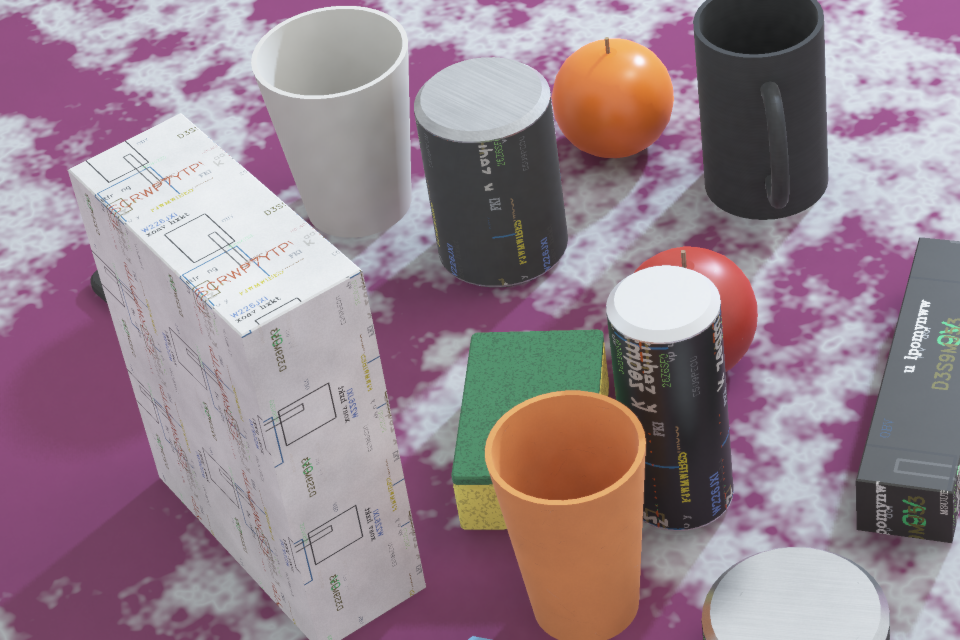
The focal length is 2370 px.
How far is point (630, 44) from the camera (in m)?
1.369
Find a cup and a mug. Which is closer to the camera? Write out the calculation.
Cup: pixel (580, 535), depth ≈ 105.7 cm
Mug: pixel (762, 105), depth ≈ 128.2 cm
Depths: 105.7 < 128.2
Closer: cup
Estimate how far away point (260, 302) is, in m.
1.013
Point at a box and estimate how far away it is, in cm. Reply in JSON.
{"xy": [254, 375], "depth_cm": 101.5}
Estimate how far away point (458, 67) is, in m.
1.291
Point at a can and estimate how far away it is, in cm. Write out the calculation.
Pixel: (674, 391)
Edge pixels: (620, 402), (726, 394)
Apparent size = sqrt((726 - 620)^2 + (402 - 394)^2) = 106 px
Real size ≈ 5.0 cm
Distance from the camera = focal length * real size / apparent size = 2370 * 5.0 / 106 = 111.8 cm
